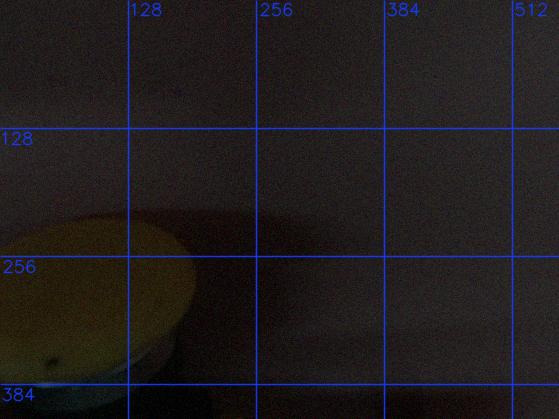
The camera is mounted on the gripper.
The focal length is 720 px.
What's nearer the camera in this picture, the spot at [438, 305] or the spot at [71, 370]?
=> the spot at [71, 370]
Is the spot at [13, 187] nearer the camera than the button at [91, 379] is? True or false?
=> false
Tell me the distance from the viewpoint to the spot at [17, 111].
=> 4.7 inches
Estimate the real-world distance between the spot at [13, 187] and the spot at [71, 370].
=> 1.6 inches
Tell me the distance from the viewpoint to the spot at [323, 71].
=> 4.7 inches
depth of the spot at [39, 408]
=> 4.3 inches
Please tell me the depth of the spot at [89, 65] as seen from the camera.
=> 4.6 inches
